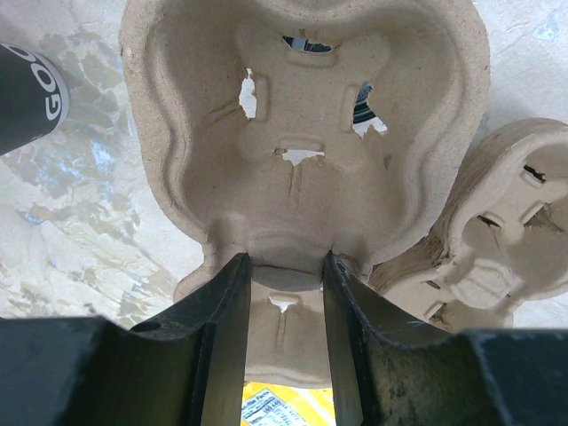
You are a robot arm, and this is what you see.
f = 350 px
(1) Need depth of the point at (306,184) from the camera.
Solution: About 14.5 cm.
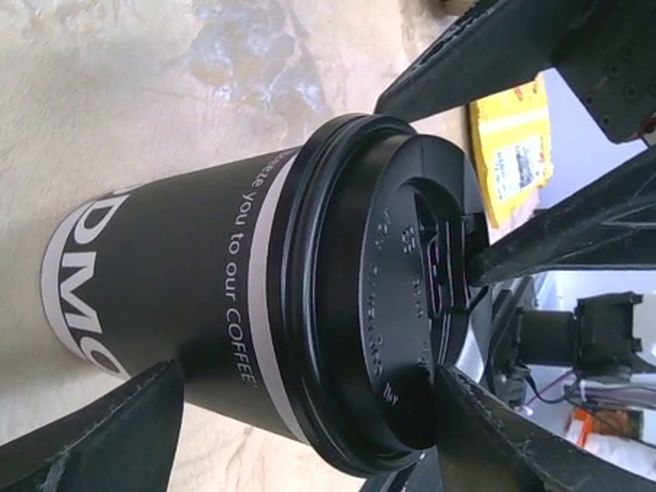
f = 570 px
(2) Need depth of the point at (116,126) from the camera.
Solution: About 20.7 cm.
